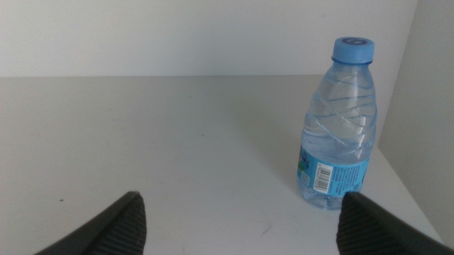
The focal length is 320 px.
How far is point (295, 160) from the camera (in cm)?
40.0
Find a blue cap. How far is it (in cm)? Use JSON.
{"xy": [353, 48], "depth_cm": 24.6}
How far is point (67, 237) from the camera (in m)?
0.085
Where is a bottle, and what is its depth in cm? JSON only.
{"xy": [338, 137], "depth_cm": 27.5}
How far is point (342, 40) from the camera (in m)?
0.258
